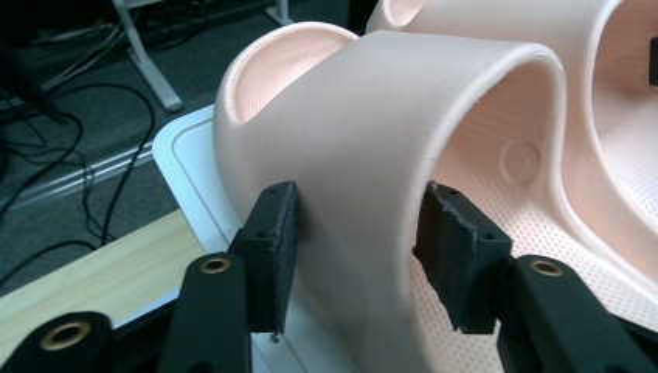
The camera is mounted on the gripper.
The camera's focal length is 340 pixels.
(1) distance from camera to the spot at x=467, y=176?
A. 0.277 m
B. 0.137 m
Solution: B.
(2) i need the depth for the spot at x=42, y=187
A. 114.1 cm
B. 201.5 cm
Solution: A.
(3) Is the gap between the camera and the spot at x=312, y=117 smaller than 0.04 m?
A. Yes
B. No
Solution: B.
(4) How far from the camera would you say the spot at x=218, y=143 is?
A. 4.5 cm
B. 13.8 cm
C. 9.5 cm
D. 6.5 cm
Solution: B.
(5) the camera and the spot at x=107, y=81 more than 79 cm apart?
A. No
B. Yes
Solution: B.
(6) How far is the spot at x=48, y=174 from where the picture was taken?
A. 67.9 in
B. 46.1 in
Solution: B.
